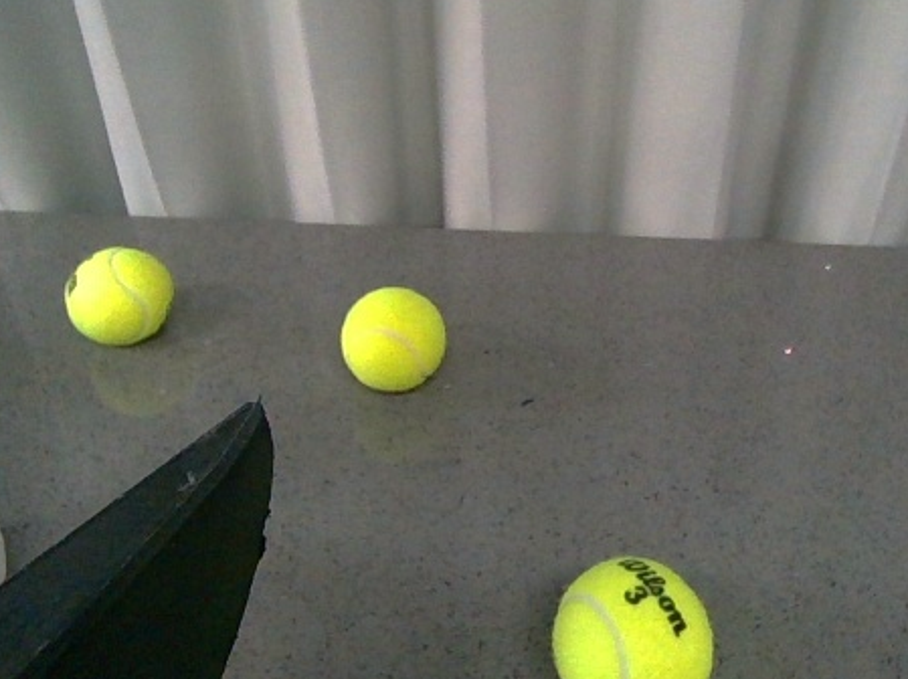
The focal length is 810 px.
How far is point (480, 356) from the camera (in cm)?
56.6
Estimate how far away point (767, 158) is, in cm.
71.4
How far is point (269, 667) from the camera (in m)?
0.367
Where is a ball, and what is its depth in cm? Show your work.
Position in the image: (631, 639)
Opposite edges: (553, 640), (712, 640)
Size in pixels = 712 - 553 = 159 px
Real size: about 6.6 cm
Distance from the camera = focal length * real size / size in pixels = 810 * 6.6 / 159 = 33.6 cm
